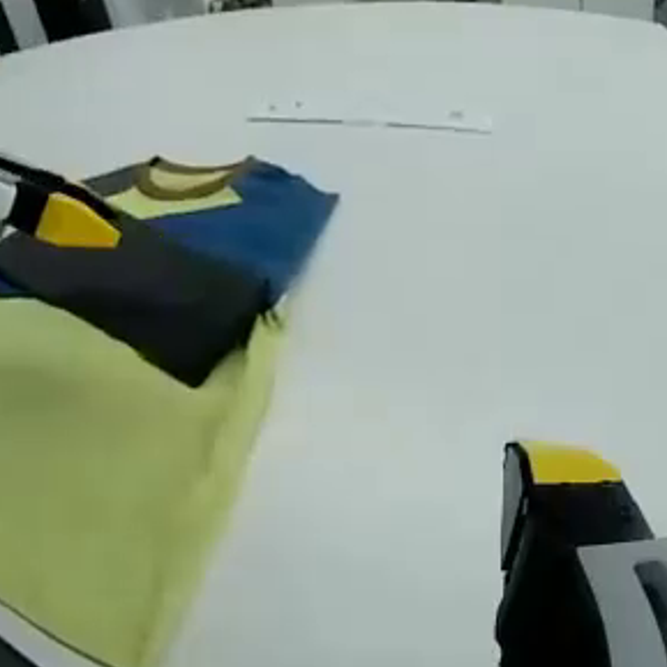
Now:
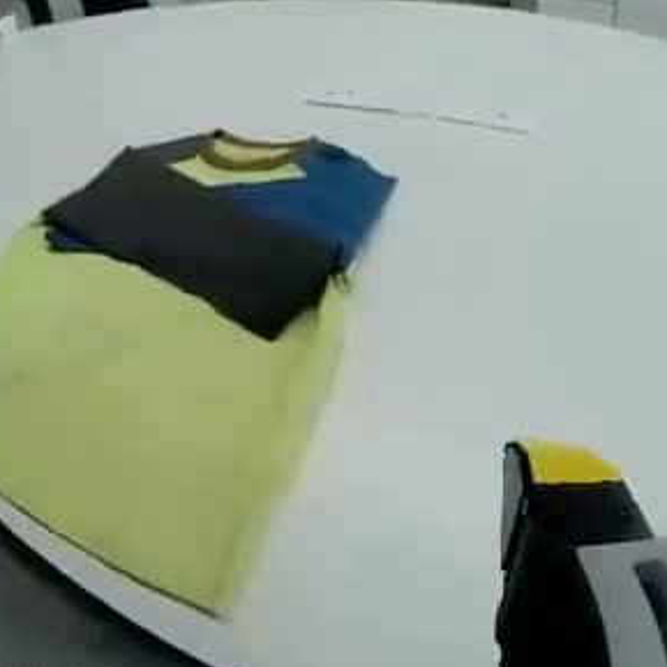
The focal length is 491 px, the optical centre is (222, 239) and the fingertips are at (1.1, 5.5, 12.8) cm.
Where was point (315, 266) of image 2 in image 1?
[242, 304]
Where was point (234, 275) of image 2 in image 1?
[160, 316]
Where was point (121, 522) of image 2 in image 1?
[44, 580]
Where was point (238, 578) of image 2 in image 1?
[160, 640]
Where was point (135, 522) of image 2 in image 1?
[58, 580]
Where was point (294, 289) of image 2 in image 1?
[223, 327]
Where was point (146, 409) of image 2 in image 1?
[68, 463]
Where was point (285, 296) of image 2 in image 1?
[213, 335]
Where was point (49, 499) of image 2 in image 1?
out of view
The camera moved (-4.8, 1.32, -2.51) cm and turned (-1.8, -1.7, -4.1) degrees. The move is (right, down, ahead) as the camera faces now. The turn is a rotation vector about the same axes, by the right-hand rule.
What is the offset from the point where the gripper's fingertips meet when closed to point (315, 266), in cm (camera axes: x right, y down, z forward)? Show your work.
Match in image 1: (242, 304)
Lens distortion: small
Corrected for the turn = (242, 304) rotated by (1.8, 1.7, 4.1) degrees = (252, 290)
Disparity in x = 252 − 315 = -63 px
Pixels from centre = 252 − 222 = 30 px
Depth = (focal length × move right − pixels from centre × move ahead) ÷ disparity = (491 × (-4.8) − 30 × (-2.51)) ÷ (-63) = (-2356.8 − (-75.3)) ÷ (-63) = -2281.5 ÷ (-63) = 36.2 cm
Right of the camera = (x − centre x) × depth ÷ focal length = (315 − 222) × 36.2 ÷ 491 = 6.9 cm
Down from the camera = (y − centre y) × depth ÷ focal length = (266 − 239) × 36.2 ÷ 491 = 2.0 cm
From the fingertips = (right, down, depth) − fingertips = (6.9, 2.0, 36.2) − (1.1, 5.5, 12.8) = (5.8, -3.5, 23.4) cm
Between the fingers? no
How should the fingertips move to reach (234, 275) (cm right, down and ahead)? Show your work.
Match in image 1: (160, 316)
Lens distortion: small
Corrected for the turn = (160, 316) rotated by (1.8, 1.7, 4.1) degrees = (170, 296)
Disparity in x = 170 − 234 = -64 px
Pixels from centre = 170 − 222 = -52 px
Depth = (focal length × move right − pixels from centre × move ahead) ÷ disparity = (491 × (-4.8) − (-52) × (-2.51)) ÷ (-64) = (-2356.8 − 130.52) ÷ (-64) = -2487.32 ÷ (-64) = 38.9 cm
Right of the camera = (x − centre x) × depth ÷ focal length = (234 − 222) × 38.9 ÷ 491 = 1.0 cm
Down from the camera = (y − centre y) × depth ÷ focal length = (275 − 239) × 38.9 ÷ 491 = 2.9 cm
From the fingertips = (right, down, depth) − fingertips = (1.0, 2.9, 38.9) − (1.1, 5.5, 12.8) = (-0.1, -2.6, 26.1) cm
Between the fingers? no
